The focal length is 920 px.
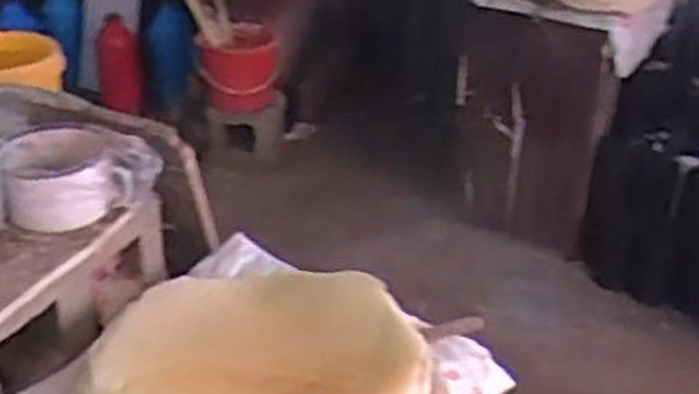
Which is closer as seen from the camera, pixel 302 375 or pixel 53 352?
pixel 302 375

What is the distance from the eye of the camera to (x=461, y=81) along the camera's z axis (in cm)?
226.0

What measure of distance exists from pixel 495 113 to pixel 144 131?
1417mm

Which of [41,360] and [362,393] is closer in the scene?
[362,393]

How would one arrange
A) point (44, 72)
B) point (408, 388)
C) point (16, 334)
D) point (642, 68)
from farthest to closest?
point (642, 68)
point (44, 72)
point (16, 334)
point (408, 388)

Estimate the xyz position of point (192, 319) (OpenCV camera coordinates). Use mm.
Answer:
(-192, 150, 1117)

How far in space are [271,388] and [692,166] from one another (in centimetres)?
156.3

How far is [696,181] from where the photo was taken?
2278 millimetres

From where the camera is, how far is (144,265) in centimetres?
130.7

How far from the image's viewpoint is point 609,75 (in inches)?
87.65

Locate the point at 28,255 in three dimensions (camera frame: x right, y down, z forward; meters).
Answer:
(-0.390, 0.071, 1.104)

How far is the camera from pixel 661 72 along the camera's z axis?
2370mm

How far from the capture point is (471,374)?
111.6 centimetres

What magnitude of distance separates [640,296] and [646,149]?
15.25 inches

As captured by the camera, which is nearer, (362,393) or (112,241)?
(362,393)

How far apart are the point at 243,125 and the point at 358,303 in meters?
1.715

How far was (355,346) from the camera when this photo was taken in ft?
3.458

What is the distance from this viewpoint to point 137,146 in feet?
3.874

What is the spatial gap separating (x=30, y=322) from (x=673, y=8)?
194.0 cm

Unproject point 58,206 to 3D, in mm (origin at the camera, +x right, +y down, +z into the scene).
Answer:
(-365, 12, 1139)

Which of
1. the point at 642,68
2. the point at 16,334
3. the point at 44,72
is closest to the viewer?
the point at 16,334

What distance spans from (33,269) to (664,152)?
1.730 metres

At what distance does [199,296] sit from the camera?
3.836ft
